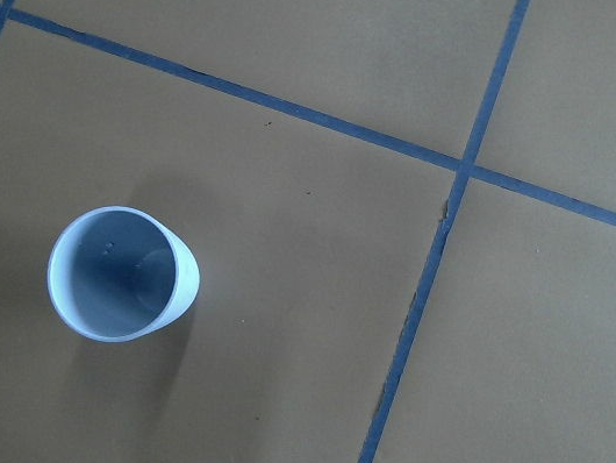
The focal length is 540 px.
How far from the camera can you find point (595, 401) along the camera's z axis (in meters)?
0.398

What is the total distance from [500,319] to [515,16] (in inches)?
9.59

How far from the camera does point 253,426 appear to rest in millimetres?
402

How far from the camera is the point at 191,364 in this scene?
40.9cm

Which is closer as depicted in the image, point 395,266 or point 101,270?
point 101,270

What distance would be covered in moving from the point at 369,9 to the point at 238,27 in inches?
4.22

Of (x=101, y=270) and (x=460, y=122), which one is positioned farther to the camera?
(x=460, y=122)

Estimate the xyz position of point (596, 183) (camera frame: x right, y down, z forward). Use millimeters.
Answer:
(225, -38, 419)

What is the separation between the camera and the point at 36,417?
0.407m

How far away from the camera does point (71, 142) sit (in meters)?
0.433

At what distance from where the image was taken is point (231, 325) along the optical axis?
41.2 cm

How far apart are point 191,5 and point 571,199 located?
1.123 feet

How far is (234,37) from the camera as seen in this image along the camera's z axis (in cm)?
44.1

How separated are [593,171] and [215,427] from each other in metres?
0.352

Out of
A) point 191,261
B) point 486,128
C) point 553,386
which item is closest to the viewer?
point 191,261

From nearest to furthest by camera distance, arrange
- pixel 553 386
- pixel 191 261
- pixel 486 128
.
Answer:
1. pixel 191 261
2. pixel 553 386
3. pixel 486 128

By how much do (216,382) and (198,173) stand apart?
6.39 inches

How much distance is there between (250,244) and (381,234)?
0.337 feet

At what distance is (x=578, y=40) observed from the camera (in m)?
0.433

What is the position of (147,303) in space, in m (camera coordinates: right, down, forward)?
(-0.124, 0.055, 0.413)

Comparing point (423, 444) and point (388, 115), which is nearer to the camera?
point (423, 444)

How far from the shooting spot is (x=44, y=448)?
404 mm

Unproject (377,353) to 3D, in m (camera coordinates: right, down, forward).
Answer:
(0.052, 0.092, 0.406)
